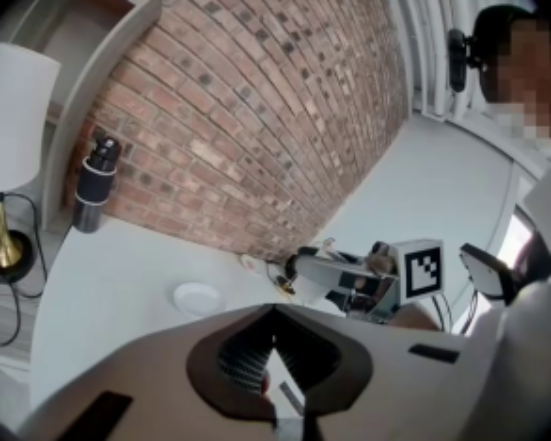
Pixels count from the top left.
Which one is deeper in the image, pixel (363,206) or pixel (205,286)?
For pixel (205,286) versus pixel (363,206), the deeper object is pixel (363,206).
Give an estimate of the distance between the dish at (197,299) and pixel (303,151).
distance from the dish at (197,299) to pixel (303,151) is roughly 717 millimeters
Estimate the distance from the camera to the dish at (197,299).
The range from the camera to the dish at (197,299) is 386 millimeters.
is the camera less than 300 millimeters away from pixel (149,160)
No.
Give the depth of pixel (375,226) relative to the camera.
Seen from the camera, pixel (375,226) lies at a depth of 1017 millimeters.
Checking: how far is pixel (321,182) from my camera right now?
The camera is separated from pixel (321,182) by 866 millimeters.
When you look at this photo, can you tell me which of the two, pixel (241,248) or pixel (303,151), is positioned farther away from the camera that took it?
Of pixel (241,248) and pixel (303,151), the more remote from the camera is pixel (241,248).
